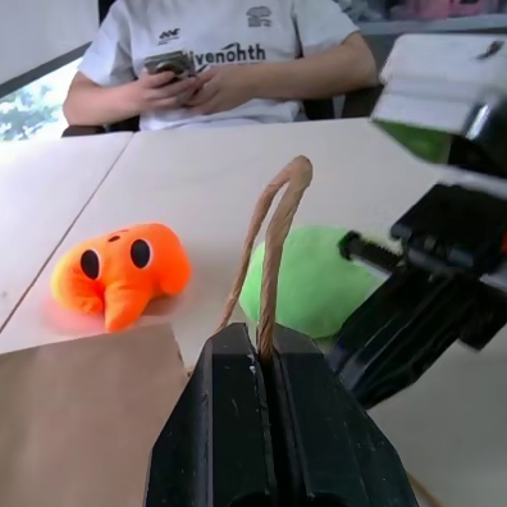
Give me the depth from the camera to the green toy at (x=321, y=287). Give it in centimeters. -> 28.9
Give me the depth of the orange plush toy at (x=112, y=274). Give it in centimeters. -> 33.4
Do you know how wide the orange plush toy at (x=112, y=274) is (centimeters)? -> 6.1
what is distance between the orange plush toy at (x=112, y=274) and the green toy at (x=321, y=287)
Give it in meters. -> 0.136
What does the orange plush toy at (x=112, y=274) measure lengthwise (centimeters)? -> 8.9
